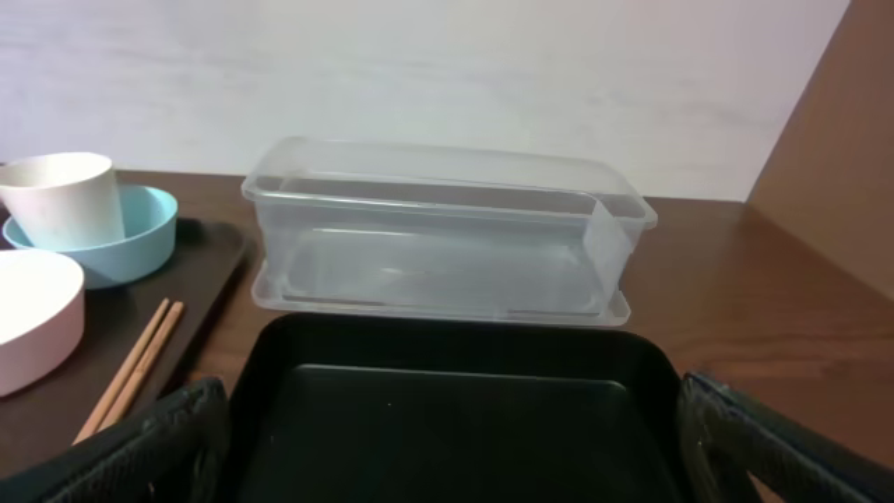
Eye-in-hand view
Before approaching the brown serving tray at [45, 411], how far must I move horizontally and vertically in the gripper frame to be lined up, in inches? left 9.3, down 5.0
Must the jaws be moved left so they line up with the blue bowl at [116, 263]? Yes
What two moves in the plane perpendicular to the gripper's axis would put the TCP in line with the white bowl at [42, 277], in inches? left 11.3, down 3.1
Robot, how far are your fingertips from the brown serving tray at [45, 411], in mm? 298
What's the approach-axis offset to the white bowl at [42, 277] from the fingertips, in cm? 20.9
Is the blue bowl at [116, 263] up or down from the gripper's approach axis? down
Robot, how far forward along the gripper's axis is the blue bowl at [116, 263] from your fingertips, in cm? 24.5
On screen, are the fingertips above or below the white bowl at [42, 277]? Below
